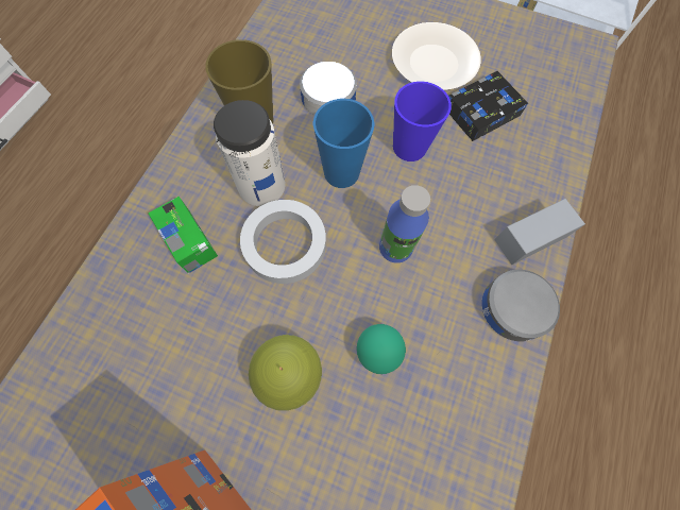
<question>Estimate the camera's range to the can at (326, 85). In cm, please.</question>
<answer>59 cm.</answer>
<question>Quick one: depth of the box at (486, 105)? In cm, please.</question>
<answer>59 cm.</answer>
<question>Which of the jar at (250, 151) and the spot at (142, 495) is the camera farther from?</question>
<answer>The jar at (250, 151).</answer>
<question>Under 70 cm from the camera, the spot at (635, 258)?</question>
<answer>Nope.</answer>
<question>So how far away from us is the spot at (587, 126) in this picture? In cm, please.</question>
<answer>62 cm.</answer>
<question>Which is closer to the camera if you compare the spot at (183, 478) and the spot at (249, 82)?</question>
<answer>The spot at (183, 478).</answer>
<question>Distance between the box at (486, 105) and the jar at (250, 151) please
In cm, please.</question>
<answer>36 cm.</answer>
